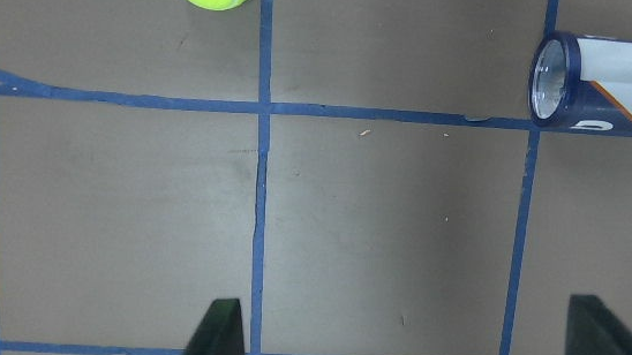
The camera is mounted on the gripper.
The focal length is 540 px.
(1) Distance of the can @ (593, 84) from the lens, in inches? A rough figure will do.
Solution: about 16 in
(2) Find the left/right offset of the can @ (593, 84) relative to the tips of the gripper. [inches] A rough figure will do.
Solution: right by 6 in
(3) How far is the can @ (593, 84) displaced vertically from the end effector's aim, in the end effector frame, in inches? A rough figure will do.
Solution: up by 2 in
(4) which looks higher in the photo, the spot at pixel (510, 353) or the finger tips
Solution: the finger tips
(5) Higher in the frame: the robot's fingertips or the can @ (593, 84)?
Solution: the can @ (593, 84)
